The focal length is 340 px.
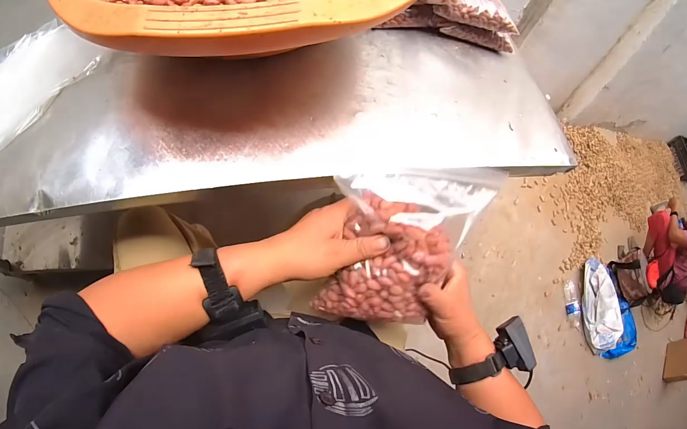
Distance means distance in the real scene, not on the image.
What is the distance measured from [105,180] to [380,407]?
0.355m

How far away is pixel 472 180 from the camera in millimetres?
322

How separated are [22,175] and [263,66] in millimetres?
350

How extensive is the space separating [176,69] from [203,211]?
2.155ft

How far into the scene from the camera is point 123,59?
0.369 metres

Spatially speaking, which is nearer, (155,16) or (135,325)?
(155,16)

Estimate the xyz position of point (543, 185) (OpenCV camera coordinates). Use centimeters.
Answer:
(108.4, -16.3, 161.6)

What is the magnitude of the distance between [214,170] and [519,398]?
0.446 metres

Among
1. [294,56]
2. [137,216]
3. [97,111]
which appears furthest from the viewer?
[137,216]

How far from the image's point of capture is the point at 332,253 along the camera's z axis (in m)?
0.316

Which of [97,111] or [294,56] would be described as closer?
[97,111]

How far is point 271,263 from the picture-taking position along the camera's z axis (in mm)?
300

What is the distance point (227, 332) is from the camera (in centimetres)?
31.5

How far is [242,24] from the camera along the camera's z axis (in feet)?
0.727

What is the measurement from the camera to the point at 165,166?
0.332m

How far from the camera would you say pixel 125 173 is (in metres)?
0.320

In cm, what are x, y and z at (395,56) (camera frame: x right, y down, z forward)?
(8.2, -23.7, 47.3)

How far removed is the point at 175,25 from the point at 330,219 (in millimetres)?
222

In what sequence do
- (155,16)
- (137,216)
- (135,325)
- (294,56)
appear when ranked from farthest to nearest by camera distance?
(137,216)
(294,56)
(135,325)
(155,16)

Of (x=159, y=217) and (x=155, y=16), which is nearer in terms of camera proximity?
(x=155, y=16)

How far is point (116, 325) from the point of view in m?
0.220

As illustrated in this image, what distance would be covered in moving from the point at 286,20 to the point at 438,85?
1.003ft

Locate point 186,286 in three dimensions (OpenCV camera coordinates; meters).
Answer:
(-0.134, 0.061, 0.266)
